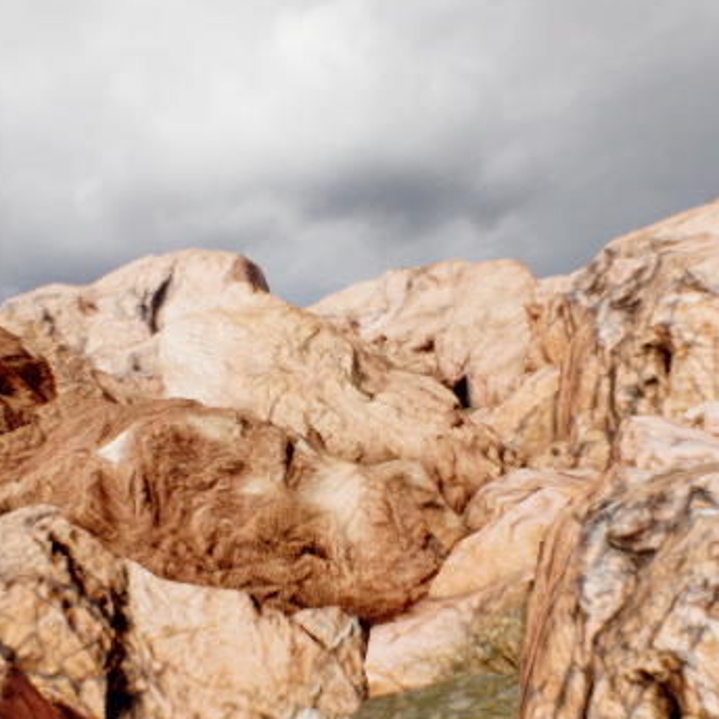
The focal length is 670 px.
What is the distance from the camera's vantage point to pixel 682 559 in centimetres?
1588

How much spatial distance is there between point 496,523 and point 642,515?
13411 millimetres

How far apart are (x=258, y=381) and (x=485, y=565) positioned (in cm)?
1671

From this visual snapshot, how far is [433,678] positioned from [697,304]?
935 inches

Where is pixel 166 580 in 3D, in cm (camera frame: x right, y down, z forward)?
(-844, 968, 2787)

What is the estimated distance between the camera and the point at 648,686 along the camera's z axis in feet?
49.4

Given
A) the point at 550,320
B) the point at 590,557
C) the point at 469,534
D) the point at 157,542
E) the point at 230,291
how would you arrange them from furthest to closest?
the point at 550,320
the point at 230,291
the point at 469,534
the point at 157,542
the point at 590,557

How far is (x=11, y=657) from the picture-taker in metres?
23.3

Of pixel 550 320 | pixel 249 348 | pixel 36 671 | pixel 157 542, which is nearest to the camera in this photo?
pixel 36 671

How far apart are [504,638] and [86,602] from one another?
16.6 metres

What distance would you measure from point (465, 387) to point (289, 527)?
52.3 meters

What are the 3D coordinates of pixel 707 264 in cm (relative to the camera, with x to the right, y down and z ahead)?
(1840, -480, 3746)

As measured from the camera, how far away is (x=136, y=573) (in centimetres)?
2764

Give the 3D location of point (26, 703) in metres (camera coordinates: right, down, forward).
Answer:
(-4.74, 4.90, 8.80)

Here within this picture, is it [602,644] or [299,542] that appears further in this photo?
[299,542]

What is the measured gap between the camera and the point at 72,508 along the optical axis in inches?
1091

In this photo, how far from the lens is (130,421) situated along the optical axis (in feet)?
101

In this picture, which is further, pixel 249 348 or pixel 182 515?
pixel 249 348

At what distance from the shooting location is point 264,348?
39.2 m

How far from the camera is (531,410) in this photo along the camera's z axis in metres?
54.2

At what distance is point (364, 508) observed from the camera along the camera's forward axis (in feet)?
100

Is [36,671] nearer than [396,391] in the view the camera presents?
Yes

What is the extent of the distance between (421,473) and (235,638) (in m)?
12.7
